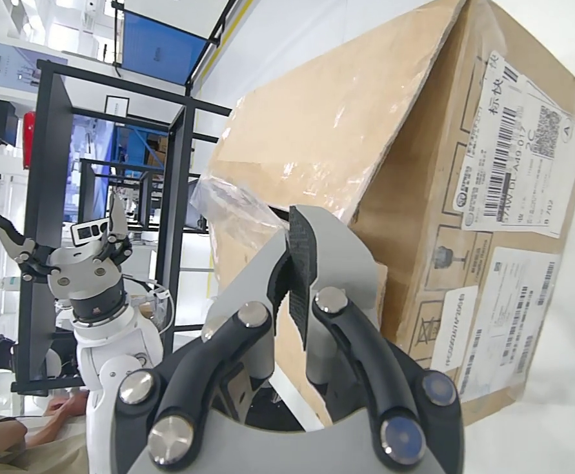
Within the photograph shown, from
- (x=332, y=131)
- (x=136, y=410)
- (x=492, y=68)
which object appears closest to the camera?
(x=136, y=410)

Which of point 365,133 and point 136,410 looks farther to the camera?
point 365,133

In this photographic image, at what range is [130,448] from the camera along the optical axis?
0.07 metres

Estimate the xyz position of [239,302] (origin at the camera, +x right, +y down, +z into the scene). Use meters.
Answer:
(-0.014, 0.020, 0.093)

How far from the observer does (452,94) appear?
5.00 inches

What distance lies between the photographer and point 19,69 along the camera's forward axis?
109.69 inches

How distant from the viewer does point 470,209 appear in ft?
0.49

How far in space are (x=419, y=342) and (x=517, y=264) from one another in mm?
86

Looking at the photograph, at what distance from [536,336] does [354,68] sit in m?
0.23

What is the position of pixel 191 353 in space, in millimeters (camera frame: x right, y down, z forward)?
(-23, 28, 78)

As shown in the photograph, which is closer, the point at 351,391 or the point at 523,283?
the point at 351,391

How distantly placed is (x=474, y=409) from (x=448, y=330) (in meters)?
0.08

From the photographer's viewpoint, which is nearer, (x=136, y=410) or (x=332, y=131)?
(x=136, y=410)

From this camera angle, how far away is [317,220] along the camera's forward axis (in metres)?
0.10

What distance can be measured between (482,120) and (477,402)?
0.18 m

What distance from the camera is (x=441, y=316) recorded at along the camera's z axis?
0.16 metres

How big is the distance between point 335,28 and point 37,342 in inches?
67.90

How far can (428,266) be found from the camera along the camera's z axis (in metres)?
0.15

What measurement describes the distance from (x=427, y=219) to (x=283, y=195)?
0.09 metres

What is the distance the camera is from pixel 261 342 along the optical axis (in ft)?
0.28

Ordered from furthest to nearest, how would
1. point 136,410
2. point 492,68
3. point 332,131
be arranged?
point 332,131 → point 492,68 → point 136,410

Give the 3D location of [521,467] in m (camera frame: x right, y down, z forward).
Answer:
(0.184, 0.183, 0.239)

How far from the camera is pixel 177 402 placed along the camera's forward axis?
0.07 metres
